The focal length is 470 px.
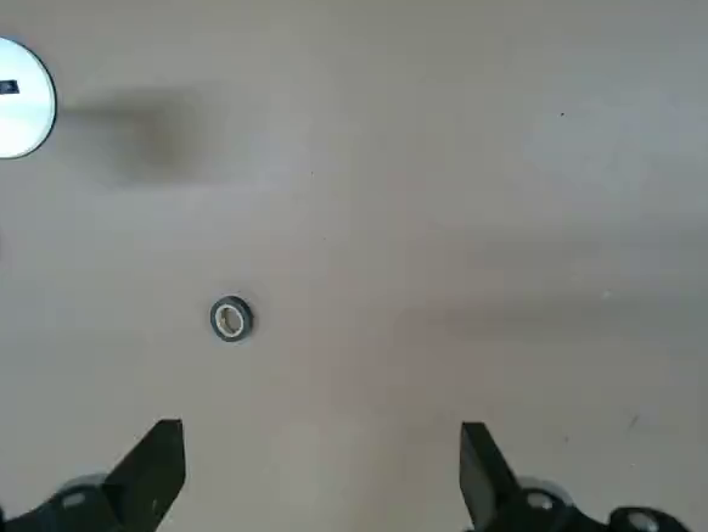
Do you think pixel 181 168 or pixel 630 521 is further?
pixel 181 168

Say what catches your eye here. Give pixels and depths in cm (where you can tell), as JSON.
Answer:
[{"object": "brown table", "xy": [470, 196], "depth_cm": 56.6}, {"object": "small ring-shaped roll", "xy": [229, 319]}]

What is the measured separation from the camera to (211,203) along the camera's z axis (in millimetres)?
579

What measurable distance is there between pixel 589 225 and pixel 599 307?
102 mm

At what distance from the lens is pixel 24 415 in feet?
2.07

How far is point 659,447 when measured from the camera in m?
0.60

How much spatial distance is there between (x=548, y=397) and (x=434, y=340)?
0.537 ft

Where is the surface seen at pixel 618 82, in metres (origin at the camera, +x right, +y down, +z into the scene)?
(0.302, -0.210, 0.541)

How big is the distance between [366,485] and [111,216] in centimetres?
48.1

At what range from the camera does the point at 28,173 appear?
58.3cm

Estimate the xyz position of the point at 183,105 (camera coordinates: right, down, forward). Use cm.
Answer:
(-20.4, -19.2, 56.4)

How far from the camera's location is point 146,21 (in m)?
0.55

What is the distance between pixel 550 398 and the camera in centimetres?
59.8

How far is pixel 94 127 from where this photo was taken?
1.877ft

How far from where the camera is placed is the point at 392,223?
1.883 ft

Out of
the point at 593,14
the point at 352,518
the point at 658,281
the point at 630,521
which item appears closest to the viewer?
the point at 630,521

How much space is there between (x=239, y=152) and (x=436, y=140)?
0.23 metres

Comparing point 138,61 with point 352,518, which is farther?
point 352,518
